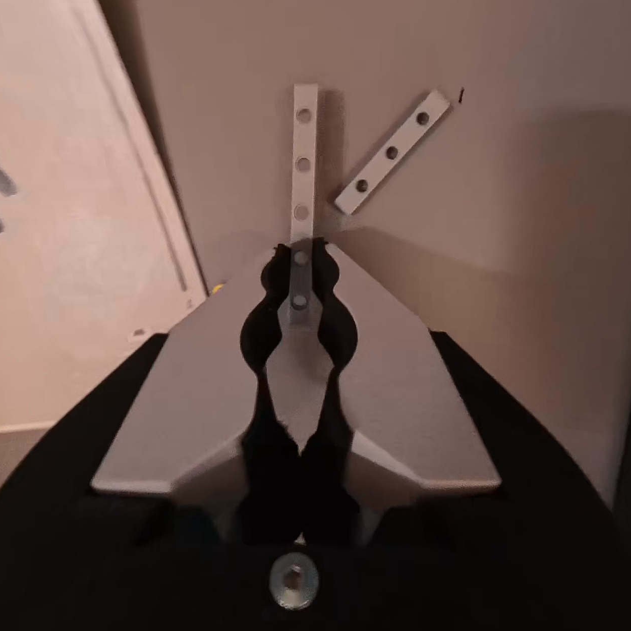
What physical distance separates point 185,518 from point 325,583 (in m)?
0.022

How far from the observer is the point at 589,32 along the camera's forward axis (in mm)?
147

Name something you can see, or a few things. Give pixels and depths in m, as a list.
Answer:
- long light grey beam (304, 159): 0.150 m

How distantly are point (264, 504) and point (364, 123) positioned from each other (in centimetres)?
16.4

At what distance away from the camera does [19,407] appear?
178 mm

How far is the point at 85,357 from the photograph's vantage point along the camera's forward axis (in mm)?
173

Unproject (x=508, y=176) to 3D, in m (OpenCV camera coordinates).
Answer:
(0.075, -0.055, 0.160)

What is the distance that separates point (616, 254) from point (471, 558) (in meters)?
0.161

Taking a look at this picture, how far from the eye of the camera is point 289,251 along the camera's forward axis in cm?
14.9

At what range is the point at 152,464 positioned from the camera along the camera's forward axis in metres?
0.067

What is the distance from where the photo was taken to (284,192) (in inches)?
6.26

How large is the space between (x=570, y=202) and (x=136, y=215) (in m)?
0.172

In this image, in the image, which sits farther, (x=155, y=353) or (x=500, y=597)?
(x=155, y=353)

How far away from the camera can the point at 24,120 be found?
145mm

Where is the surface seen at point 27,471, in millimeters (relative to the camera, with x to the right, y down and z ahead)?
(-47, 25, 65)

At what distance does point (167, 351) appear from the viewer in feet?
0.295
